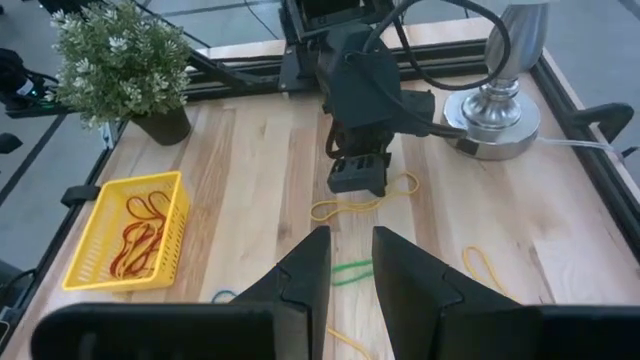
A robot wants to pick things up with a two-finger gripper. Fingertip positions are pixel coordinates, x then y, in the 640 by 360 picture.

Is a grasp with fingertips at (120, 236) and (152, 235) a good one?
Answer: No

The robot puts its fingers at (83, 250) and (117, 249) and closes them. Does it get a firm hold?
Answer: Yes

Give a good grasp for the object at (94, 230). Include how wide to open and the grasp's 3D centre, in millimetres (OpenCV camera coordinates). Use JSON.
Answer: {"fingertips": [[160, 228], [200, 220]], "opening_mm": 54, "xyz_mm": [-184, 55, 422]}

